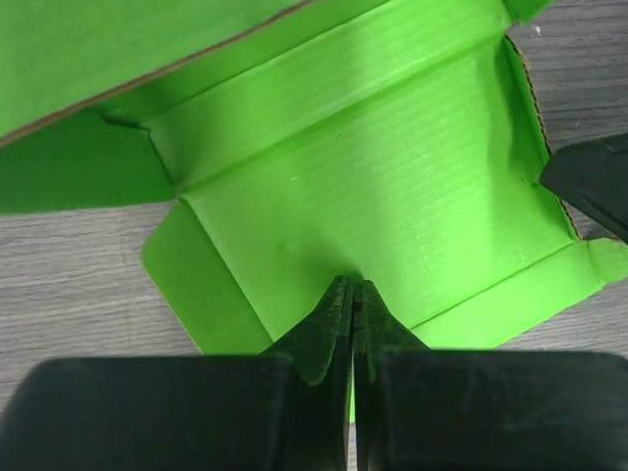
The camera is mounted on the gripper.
How far away does the surface at (270, 66) sit from the point where this was shot?
a. 9.1 inches
b. 27.9 inches
c. 15.9 inches
d. 5.2 inches

d

How much farther into the scene does the surface at (190, 104) lie than the surface at (132, 404)?
a. 1.3 inches
b. 4.0 inches
c. 2.3 inches

b

Could you check if the surface at (547, 19) is closer to the camera than 8.9 inches?
a. No
b. Yes

b

Tell me the distance between the surface at (400, 50) and the surface at (190, 104).
a. 0.5 inches
b. 0.9 inches
c. 2.6 inches
d. 1.5 inches

c

what depth is the surface at (145, 418) at
a. 1.3 inches
b. 1.8 inches

a

Tell me if the surface at (400, 50) is beyond 8 inches from the camera.
a. No
b. Yes

a

